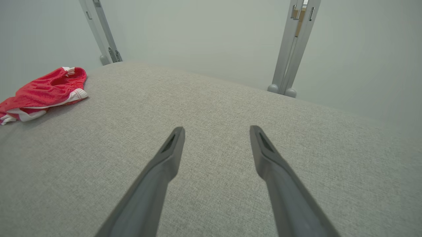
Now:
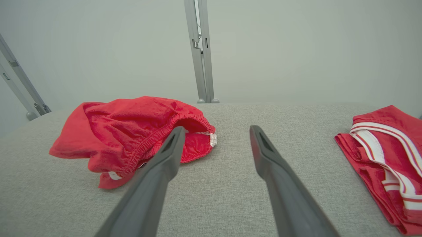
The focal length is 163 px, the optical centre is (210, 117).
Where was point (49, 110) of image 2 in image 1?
[120, 58]
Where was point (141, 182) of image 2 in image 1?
on the gripper
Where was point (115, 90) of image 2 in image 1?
[182, 51]
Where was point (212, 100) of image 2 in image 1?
[287, 90]
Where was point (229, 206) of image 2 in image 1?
out of view
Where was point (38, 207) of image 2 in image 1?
[85, 183]
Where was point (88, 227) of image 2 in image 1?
out of view
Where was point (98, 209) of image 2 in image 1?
hidden
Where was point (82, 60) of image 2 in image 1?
[158, 11]
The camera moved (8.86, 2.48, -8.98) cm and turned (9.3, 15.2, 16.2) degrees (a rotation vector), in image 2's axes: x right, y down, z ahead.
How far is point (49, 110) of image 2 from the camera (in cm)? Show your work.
Same point in image 1: (120, 58)
Lens distortion: too large to triangulate
Depth by eye: about 97.7 cm
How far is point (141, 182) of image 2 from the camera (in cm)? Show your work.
Same point in image 1: it moves with the camera, so can't triangulate
Depth by eye: about 6.7 cm
